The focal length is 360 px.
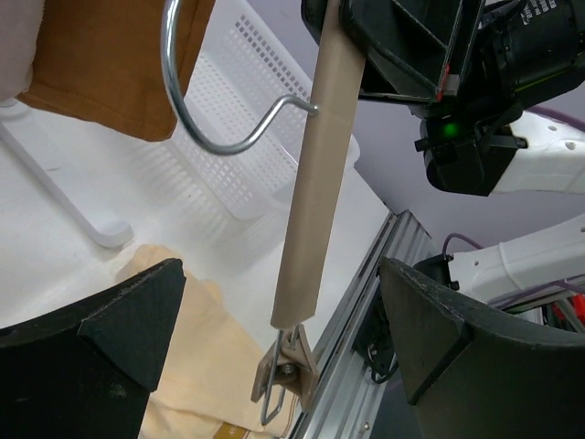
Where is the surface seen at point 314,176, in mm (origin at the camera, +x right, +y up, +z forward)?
(8, 19, 143)

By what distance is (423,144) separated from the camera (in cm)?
30.8

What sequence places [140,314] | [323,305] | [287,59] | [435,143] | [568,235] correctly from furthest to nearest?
1. [287,59]
2. [323,305]
3. [568,235]
4. [435,143]
5. [140,314]

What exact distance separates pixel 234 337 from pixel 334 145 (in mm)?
315

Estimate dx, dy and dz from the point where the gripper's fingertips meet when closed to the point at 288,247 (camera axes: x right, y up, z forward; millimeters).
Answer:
(3, 7, -4)

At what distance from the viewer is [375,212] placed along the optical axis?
2.416 ft

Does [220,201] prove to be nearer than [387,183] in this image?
Yes

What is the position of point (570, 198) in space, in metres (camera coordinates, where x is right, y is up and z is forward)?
(0.513, 0.050, 0.658)

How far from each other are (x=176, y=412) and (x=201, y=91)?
0.452 m

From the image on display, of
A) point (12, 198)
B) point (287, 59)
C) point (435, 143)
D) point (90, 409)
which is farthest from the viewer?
point (287, 59)

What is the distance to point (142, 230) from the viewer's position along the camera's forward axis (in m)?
0.399

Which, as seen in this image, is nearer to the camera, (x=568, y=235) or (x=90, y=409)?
(x=90, y=409)

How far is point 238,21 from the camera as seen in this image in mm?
573

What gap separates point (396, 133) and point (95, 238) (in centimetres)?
58.8

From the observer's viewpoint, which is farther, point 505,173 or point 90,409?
point 505,173

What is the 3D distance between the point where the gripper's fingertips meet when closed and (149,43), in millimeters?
154

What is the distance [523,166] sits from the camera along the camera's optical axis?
30.6 centimetres

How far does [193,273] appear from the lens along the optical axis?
0.415 meters

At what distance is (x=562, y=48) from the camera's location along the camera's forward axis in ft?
0.767

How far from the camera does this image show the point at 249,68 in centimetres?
59.6

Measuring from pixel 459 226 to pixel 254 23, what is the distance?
0.572 m

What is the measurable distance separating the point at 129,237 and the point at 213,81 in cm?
33.4

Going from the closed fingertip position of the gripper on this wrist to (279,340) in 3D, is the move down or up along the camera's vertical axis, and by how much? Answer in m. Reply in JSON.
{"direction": "down", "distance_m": 0.036}

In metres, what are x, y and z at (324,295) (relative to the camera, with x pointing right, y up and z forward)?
(0.044, -0.106, 0.534)

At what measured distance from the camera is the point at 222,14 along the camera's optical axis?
56.8 centimetres

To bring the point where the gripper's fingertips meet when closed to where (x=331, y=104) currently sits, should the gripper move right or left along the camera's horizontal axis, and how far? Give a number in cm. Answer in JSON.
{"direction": "right", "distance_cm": 2.0}

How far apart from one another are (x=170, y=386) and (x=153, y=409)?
2.4 centimetres
